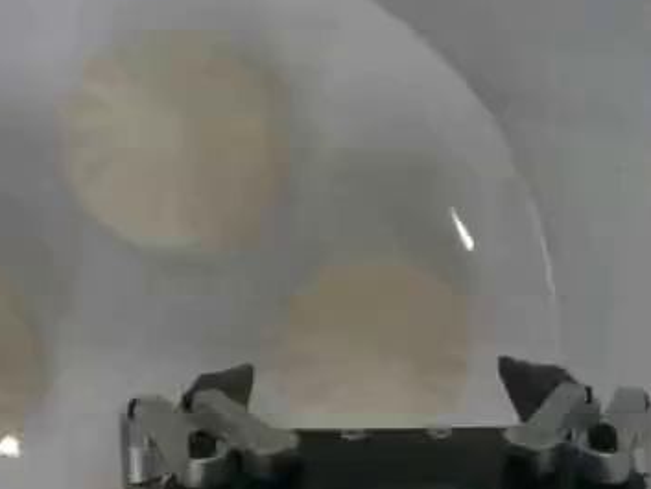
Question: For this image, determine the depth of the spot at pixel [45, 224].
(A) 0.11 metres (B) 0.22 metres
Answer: (B)

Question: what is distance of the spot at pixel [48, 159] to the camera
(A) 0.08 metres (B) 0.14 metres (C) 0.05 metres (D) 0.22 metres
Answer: (D)

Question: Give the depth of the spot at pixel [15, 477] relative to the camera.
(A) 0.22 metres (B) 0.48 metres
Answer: (A)

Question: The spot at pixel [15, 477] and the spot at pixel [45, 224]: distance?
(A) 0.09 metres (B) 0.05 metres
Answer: (A)

